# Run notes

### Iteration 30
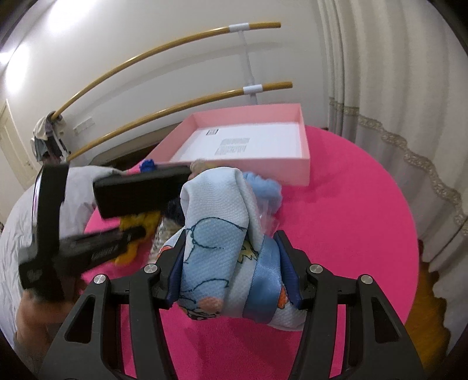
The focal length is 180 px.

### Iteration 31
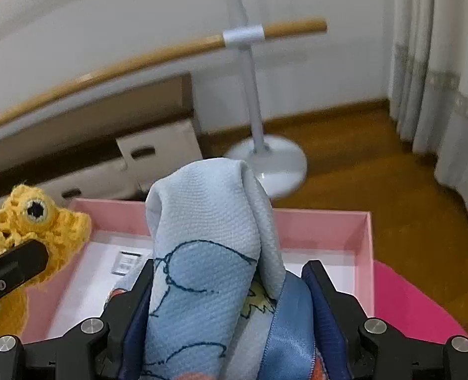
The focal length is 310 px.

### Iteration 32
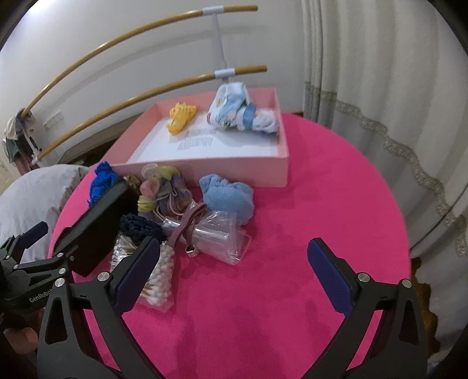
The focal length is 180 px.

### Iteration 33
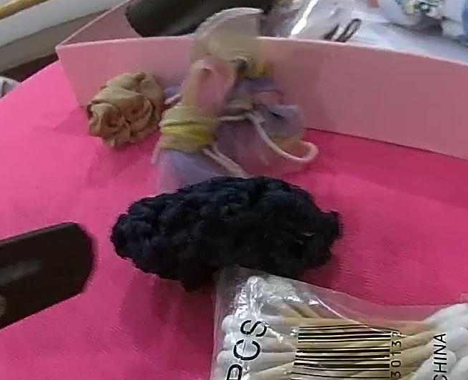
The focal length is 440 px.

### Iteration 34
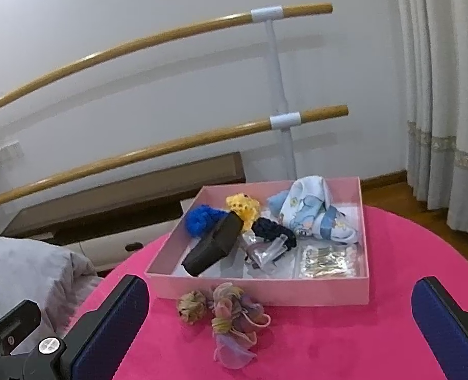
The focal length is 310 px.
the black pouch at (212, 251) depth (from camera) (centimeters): 35.2
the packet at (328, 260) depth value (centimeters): 35.1
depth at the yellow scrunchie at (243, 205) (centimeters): 49.8
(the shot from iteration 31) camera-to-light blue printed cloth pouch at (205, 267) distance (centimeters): 8.0
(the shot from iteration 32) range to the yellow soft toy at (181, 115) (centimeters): 31.9
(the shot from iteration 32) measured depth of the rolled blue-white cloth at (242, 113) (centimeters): 25.1
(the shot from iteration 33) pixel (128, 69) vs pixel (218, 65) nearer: pixel (218, 65)
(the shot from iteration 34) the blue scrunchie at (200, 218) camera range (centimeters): 48.6
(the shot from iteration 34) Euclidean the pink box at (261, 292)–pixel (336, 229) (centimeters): 12.9
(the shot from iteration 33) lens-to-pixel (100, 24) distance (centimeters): 27.9
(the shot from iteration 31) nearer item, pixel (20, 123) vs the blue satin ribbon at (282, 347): blue satin ribbon at (282, 347)
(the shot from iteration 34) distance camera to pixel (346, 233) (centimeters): 38.2
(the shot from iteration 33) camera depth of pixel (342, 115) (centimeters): 18.7
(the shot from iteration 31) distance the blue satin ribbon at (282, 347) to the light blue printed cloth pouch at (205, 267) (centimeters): 3.2
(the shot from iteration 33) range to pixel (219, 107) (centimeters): 16.2
